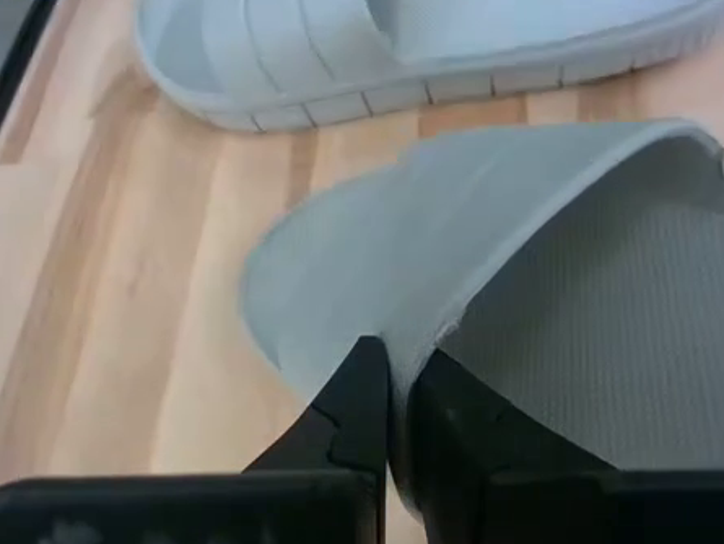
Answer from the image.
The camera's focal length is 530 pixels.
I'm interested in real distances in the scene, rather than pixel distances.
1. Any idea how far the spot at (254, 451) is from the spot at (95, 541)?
154 millimetres
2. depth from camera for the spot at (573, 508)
41 millimetres
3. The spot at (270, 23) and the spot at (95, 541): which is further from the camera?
The spot at (270, 23)
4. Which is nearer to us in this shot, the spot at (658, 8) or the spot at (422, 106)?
The spot at (658, 8)
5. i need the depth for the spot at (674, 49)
201 millimetres
